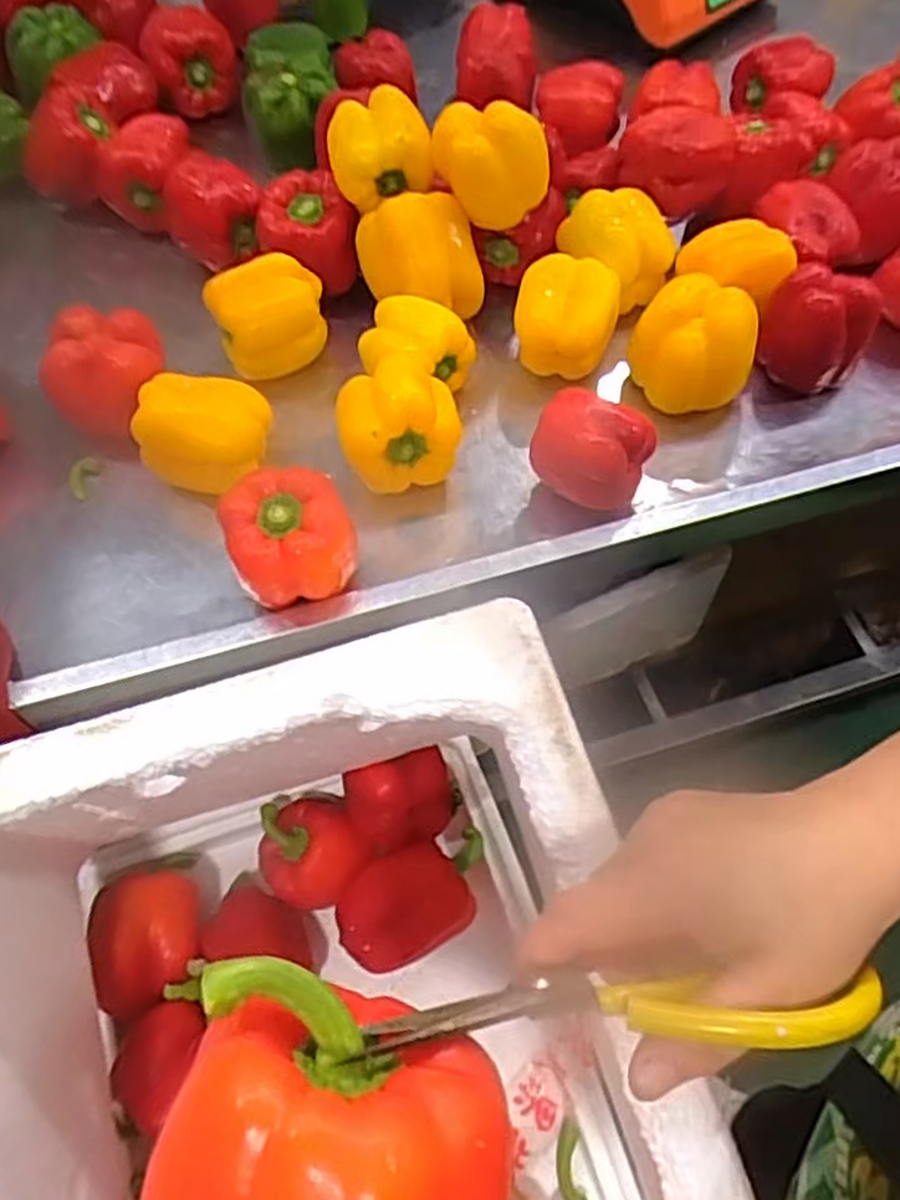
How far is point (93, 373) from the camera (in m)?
0.617
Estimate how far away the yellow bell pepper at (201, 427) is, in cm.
64.0
